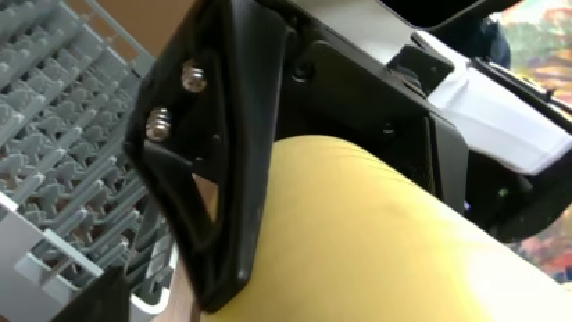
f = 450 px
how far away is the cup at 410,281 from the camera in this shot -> 0.073 m
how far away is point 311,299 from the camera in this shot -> 0.076 m
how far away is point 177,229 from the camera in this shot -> 0.108 m
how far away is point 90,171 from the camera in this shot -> 0.548 m
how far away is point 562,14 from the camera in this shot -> 2.649 m
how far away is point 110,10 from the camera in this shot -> 0.748 m
